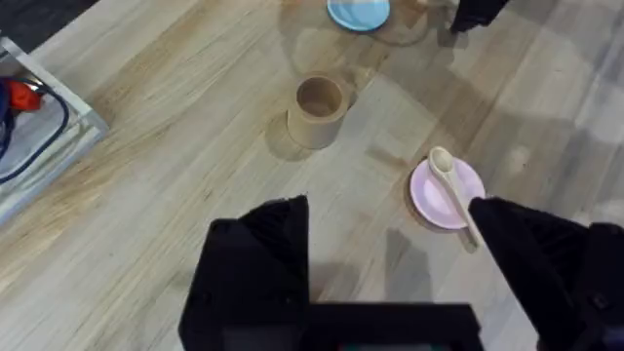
the spot at pixel x=29, y=58 or the spot at pixel x=535, y=175 nearer to camera Answer: The spot at pixel x=29, y=58
Find the depth of the spot at pixel x=70, y=310. Roughly is fine. Answer: About 31 centimeters
How far from the camera would you say the spot at pixel x=99, y=155 is? Roughly is fine. Answer: About 36 centimeters
Give me the depth of the spot at pixel x=475, y=237. Roughly is fine. Answer: About 36 centimeters
Distance between the spot at pixel x=194, y=79 and the spot at pixel x=99, y=155 please
Roughly is fine. Answer: About 13 centimeters
distance from camera to the spot at pixel x=194, y=79? Roughly is fine. Answer: About 40 centimeters
